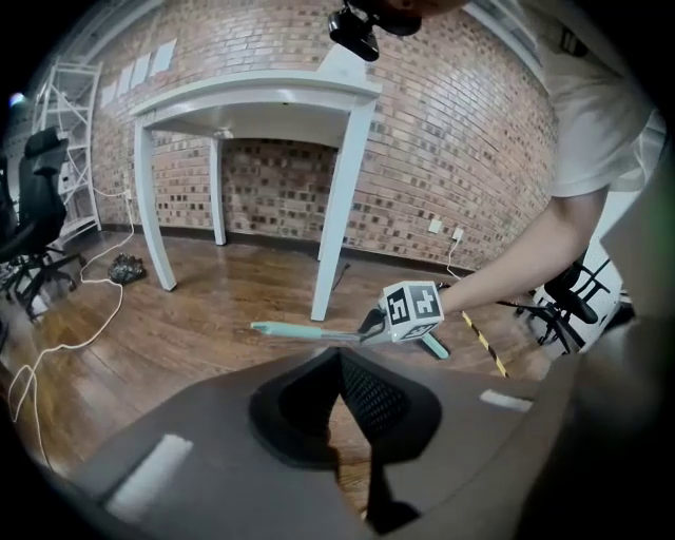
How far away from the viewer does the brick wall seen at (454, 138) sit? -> 736 mm
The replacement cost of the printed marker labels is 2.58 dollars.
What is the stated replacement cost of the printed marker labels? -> The stated replacement cost is 2.58 dollars.
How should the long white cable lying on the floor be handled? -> Gather it gently, without pulling sharply.
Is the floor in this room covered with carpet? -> No, it appears to be wooden.
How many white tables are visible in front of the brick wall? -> One white table is visible in front of the brick wall.
